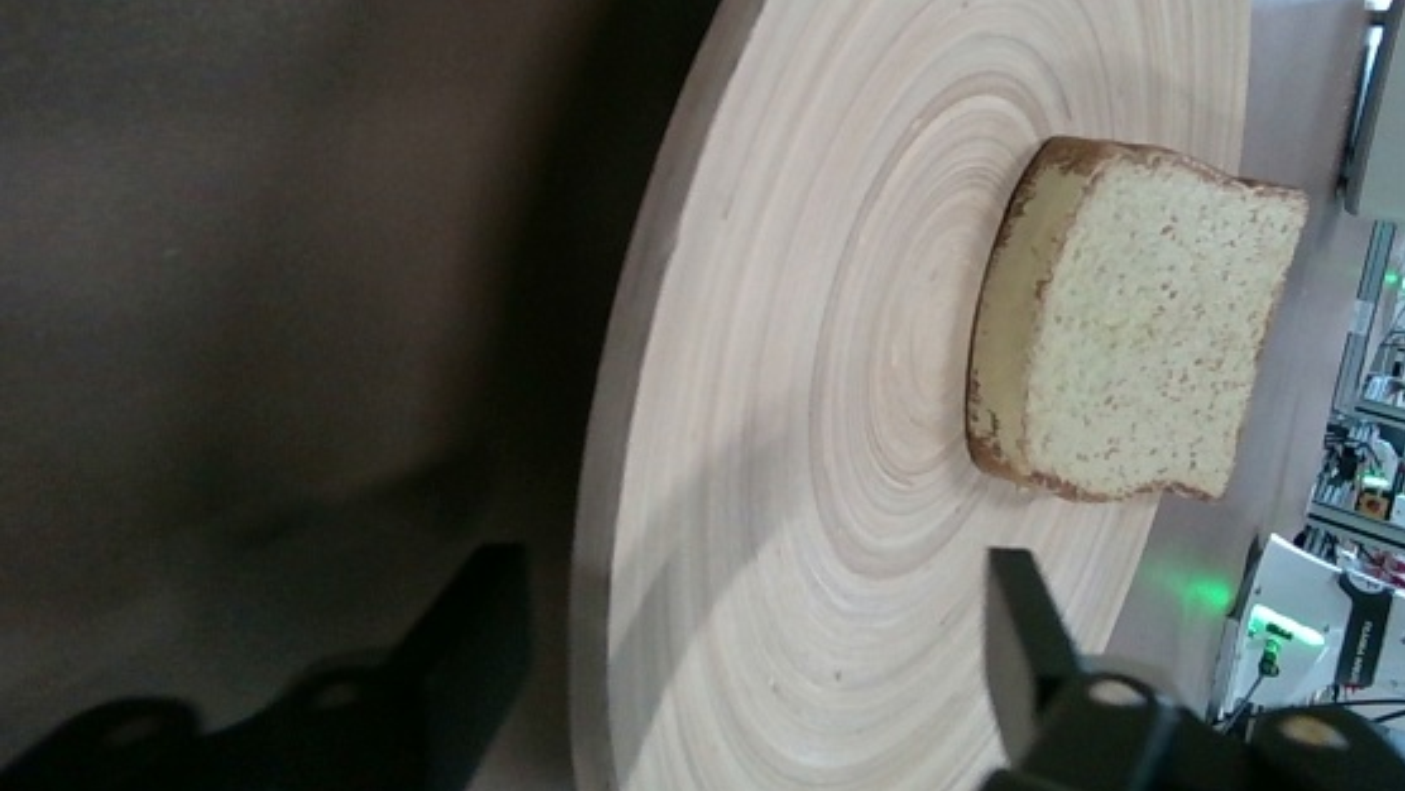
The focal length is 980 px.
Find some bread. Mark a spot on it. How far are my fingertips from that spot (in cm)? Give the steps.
Where the fingertips would meet: at (755, 621), depth: about 16.4 cm
Bread: at (1138, 264), depth: about 28.8 cm
Ahead = object depth - fingertip depth = 28.8 - 16.4 = 12.4 cm
Right of the fingertips: about 10.5 cm
Down from the fingertips: about -5.8 cm
Straight-line distance = sqrt(ahead^2 + right^2 + down^2) = sqrt(12.4^2 + 10.5^2 + (-5.8)^2) = 17.3 cm
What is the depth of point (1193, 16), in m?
0.300
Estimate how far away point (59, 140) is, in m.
0.099
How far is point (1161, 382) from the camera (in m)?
0.310
